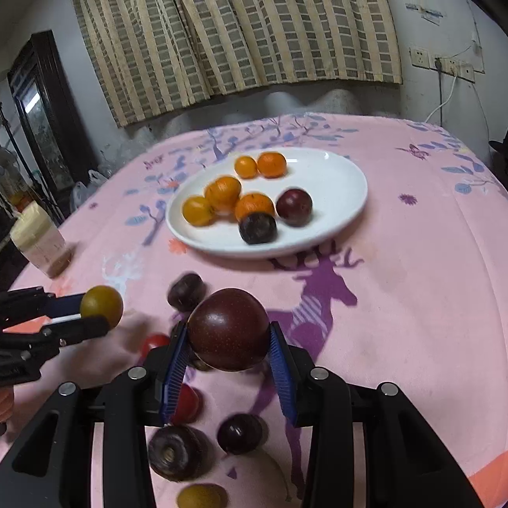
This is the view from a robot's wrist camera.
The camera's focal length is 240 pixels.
The way the white plate at pixel <335, 184> must go, vertically in the frame, to land at the dark cherry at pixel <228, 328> is down.
Seen from the camera, the offset of the dark purple round fruit at pixel <294, 205> from the white plate at pixel <335, 184> is 7 centimeters to the left, 5 centimeters down and 5 centimeters back.
For the dark cherry to get to the white plate at pixel <335, 184>, it must be dragged across the image to the right.
toward the white plate at pixel <335, 184>, the camera-relative depth direction for the dark cherry: farther
